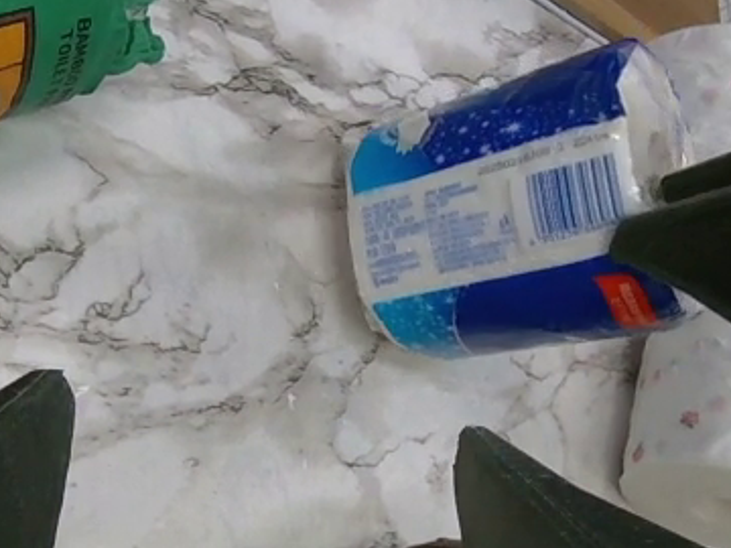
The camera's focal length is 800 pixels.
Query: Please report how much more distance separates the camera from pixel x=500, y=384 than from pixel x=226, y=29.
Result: 69 millimeters
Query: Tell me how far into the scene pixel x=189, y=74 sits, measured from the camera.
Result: 315 millimeters
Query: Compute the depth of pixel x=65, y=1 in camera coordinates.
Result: 194 millimeters
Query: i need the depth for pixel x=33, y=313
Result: 251 millimeters
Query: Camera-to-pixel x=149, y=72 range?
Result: 302 millimeters
